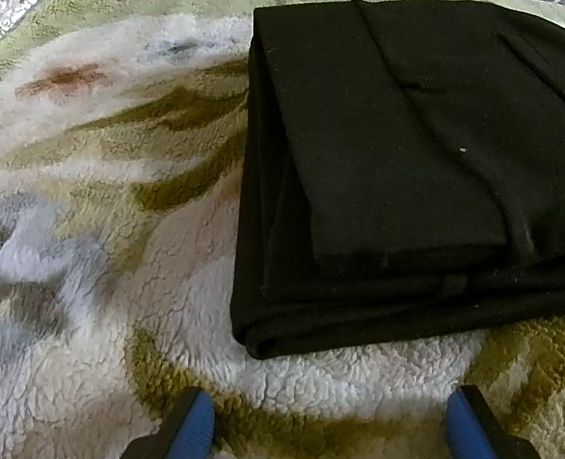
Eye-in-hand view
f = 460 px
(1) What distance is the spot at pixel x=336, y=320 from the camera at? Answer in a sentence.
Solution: The estimated depth of the spot at pixel x=336, y=320 from the camera is 0.119 meters.
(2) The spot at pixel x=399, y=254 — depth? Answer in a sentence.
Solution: From the look of it, the spot at pixel x=399, y=254 is 0.108 meters from the camera.
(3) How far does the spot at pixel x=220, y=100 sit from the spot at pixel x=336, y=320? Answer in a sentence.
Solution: The vector from the spot at pixel x=336, y=320 to the spot at pixel x=220, y=100 has a length of 0.156 meters.
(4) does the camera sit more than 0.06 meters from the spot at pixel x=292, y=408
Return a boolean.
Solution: true
